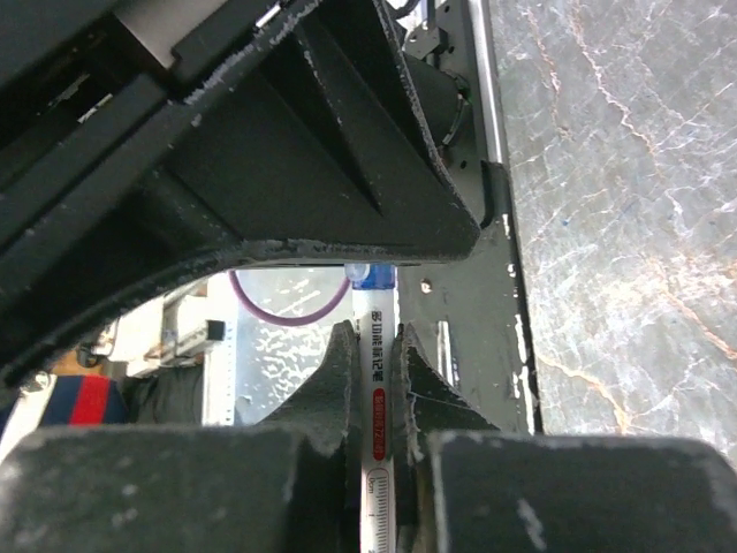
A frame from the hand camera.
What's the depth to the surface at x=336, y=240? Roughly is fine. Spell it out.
eleven centimetres
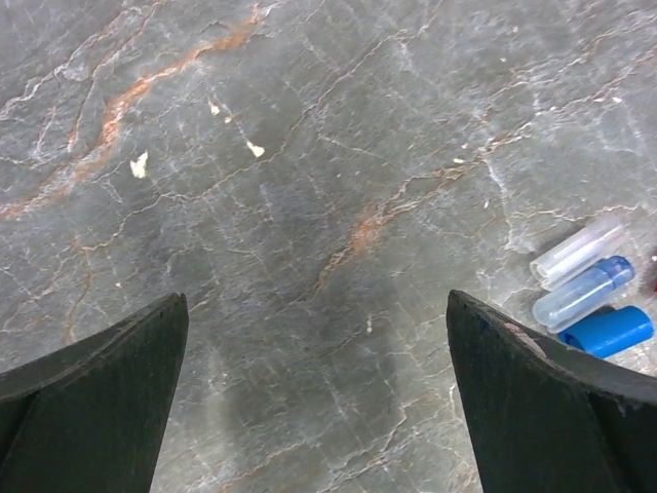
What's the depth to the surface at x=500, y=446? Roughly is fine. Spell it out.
eleven centimetres
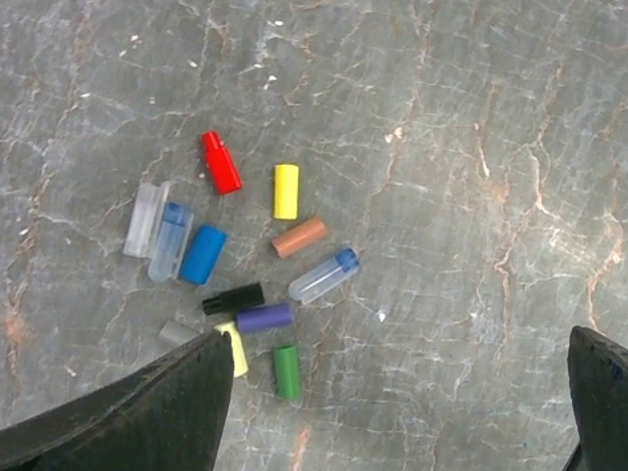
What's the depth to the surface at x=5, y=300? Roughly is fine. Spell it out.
thirty-three centimetres
